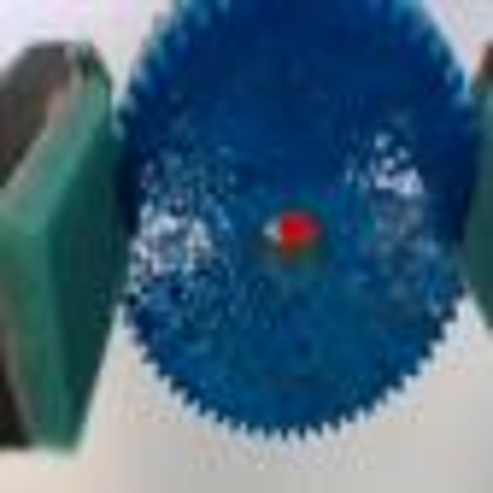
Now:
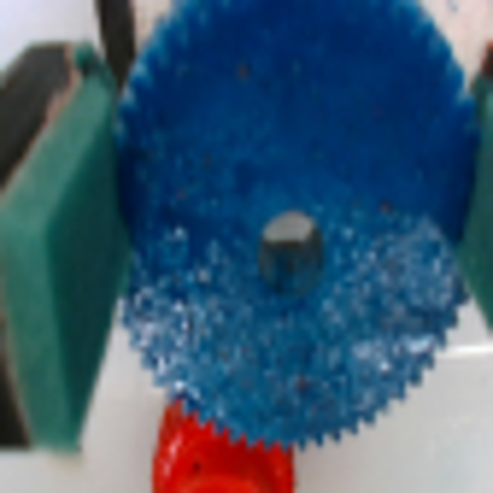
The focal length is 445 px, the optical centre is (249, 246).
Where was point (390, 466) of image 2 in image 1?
[401, 478]
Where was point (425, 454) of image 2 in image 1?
[434, 465]
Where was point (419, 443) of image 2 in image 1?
[429, 455]
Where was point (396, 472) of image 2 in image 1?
[406, 483]
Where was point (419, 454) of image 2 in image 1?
[428, 465]
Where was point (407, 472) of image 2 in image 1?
[417, 482]
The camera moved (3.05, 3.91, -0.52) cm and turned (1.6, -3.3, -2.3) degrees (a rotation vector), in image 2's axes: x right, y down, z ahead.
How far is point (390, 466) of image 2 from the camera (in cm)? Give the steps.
Same point in image 1: (401, 478)
Lens distortion: too large to triangulate
Estimated depth ~ 40.5 cm
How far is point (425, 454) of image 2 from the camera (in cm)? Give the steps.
Same point in image 1: (434, 465)
Lens distortion: too large to triangulate
Estimated depth ~ 40.4 cm
